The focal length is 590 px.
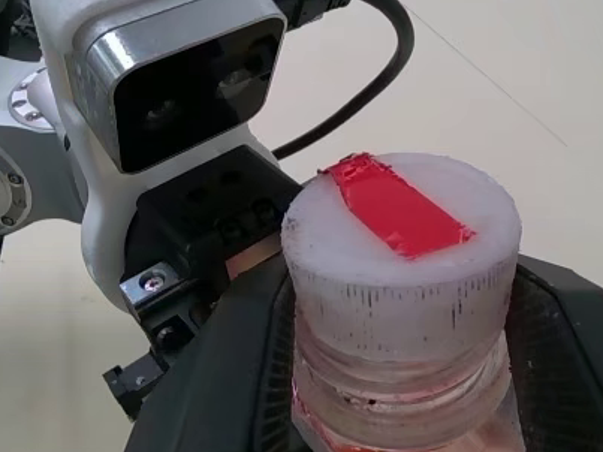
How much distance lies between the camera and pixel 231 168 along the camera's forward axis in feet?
0.546

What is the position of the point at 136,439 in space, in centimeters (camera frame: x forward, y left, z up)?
(6.2, 1.7, -2.2)

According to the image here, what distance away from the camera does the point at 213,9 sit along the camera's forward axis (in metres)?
0.119

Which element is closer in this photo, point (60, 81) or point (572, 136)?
point (60, 81)

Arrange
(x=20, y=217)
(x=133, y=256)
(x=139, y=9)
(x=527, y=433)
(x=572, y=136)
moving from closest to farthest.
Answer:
(x=527, y=433) < (x=139, y=9) < (x=133, y=256) < (x=20, y=217) < (x=572, y=136)

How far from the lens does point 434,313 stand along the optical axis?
0.265 feet

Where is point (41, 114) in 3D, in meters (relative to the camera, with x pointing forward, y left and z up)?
(0.210, 0.091, 0.039)

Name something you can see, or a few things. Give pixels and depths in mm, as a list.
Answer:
- cap [398,249]: 82 mm

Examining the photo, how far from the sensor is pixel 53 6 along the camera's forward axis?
117mm

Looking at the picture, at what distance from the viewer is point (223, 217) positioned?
0.500 feet

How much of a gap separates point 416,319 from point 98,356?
277 millimetres

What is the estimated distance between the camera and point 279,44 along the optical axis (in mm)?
135

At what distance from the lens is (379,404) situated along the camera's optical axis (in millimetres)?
98

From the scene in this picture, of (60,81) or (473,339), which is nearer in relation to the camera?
(473,339)

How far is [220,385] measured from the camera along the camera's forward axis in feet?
0.211

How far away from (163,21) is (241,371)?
0.078 m

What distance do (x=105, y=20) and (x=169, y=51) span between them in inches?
0.54

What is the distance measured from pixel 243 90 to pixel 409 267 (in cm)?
8.3
